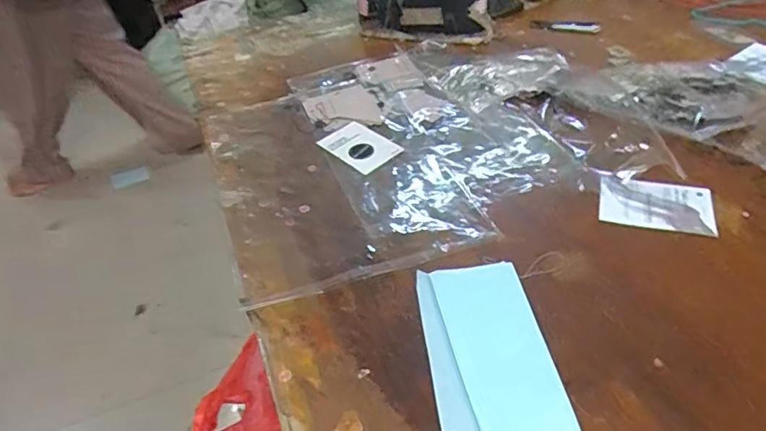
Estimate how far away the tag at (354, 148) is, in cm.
63.5
